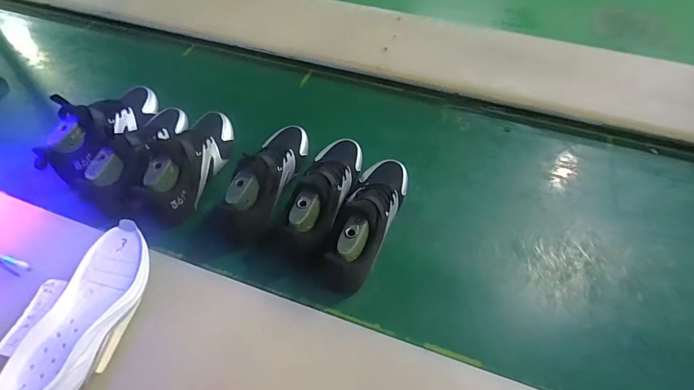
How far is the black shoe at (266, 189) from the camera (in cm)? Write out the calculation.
Edge pixels: (297, 125), (235, 237)
True span across the view ≈ 21.5 cm
Span in pixels = √((297 - 235)² + (237 - 125)²) = 128 px
Focal length ≈ 370 px
Distance = focal length × true span / span in pixels = 370 × 21.5 / 128 = 62.1 cm
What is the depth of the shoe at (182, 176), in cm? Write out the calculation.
Edge pixels: (222, 113), (154, 216)
True span across the view ≈ 21.8 cm
Span in pixels = √((222 - 154)² + (216 - 113)²) = 123 px
Distance = focal length × true span / span in pixels = 370 × 21.8 / 123 = 65.6 cm
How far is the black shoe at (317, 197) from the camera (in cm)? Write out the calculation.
Edge pixels: (352, 139), (291, 252)
True span across the view ≈ 21.2 cm
Span in pixels = √((352 - 291)² + (252 - 139)²) = 128 px
Distance = focal length × true span / span in pixels = 370 × 21.2 / 128 = 61.3 cm
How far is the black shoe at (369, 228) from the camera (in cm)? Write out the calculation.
Edge pixels: (392, 159), (332, 289)
True span across the view ≈ 22.5 cm
Span in pixels = √((392 - 332)² + (289 - 159)²) = 143 px
Distance = focal length × true span / span in pixels = 370 × 22.5 / 143 = 58.2 cm
